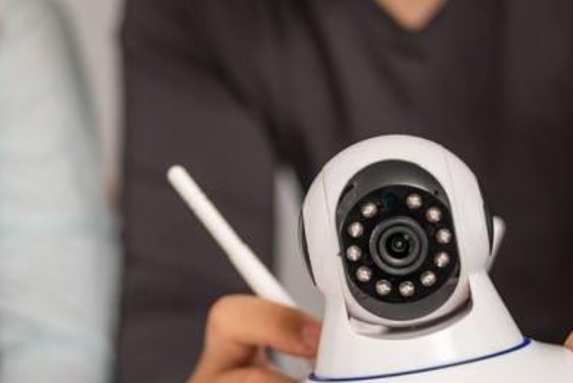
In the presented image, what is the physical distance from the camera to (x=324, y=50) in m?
1.03

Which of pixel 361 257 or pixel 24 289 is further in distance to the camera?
pixel 24 289

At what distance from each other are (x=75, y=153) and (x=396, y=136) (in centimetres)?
66

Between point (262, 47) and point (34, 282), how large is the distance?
266 millimetres

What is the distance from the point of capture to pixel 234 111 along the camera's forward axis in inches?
40.4

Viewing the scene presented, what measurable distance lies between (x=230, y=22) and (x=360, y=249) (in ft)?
1.76

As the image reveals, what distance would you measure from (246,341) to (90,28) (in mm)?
1269

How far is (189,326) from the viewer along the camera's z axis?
0.95 metres

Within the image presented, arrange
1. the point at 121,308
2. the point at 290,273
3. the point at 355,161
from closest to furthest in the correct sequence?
the point at 355,161
the point at 121,308
the point at 290,273

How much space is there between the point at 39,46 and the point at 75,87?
5cm

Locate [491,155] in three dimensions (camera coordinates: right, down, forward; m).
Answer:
(0.15, -0.03, 0.99)

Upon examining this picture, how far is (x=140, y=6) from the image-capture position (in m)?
1.05

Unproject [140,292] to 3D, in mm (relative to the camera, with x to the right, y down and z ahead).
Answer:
(-107, 74, 970)

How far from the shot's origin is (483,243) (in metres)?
0.53

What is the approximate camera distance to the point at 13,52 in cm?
116

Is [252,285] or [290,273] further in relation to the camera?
[290,273]

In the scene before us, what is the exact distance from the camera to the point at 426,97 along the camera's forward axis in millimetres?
997

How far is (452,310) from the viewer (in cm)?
53

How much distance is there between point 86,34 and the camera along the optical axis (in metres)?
1.87

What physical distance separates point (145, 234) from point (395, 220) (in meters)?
0.49

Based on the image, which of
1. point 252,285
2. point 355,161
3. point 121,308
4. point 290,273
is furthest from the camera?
point 290,273

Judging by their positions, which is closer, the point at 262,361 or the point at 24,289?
the point at 262,361

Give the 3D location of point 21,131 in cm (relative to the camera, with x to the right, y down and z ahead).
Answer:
(-23, -5, 113)
